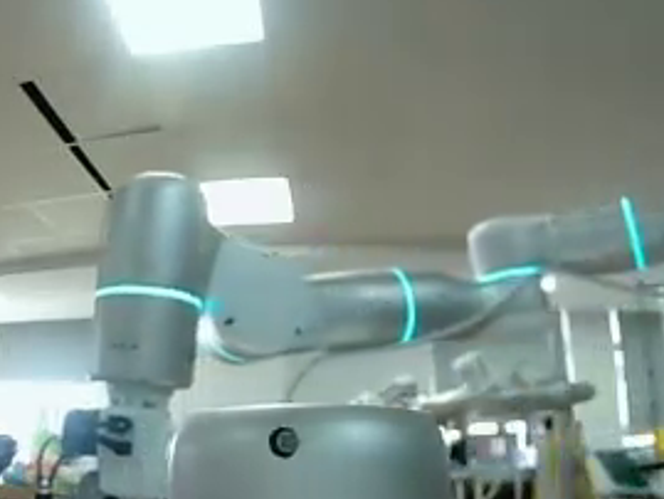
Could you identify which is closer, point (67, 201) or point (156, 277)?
point (156, 277)

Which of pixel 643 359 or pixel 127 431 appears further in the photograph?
pixel 643 359

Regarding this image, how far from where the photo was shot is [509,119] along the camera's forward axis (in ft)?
8.892

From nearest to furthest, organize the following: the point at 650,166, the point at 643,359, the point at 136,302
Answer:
the point at 136,302 < the point at 650,166 < the point at 643,359

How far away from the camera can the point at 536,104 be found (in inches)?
101.29

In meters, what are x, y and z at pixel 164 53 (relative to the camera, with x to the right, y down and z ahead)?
(-0.732, -0.913, 2.165)

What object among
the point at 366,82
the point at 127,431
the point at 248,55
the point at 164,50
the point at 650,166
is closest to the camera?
the point at 127,431

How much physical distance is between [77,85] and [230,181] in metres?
1.227

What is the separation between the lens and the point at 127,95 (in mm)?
2396

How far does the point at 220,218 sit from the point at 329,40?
1816 mm

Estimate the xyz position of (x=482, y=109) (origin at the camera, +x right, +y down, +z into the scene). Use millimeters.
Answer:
(788, -766, 2650)

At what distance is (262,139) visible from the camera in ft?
9.481

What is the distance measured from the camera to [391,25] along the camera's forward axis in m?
2.114

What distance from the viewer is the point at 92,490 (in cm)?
36.4

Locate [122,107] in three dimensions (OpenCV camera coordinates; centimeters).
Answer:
(-105.0, -76.8, 247.4)

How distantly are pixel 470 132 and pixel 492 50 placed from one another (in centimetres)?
67.5

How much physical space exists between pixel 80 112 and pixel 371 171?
5.735 ft

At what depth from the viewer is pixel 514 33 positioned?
2109 millimetres

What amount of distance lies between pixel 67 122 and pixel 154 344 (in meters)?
2.559

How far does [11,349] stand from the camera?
15.424 ft

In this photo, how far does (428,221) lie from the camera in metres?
3.892

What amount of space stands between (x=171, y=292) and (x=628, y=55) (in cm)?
250.2
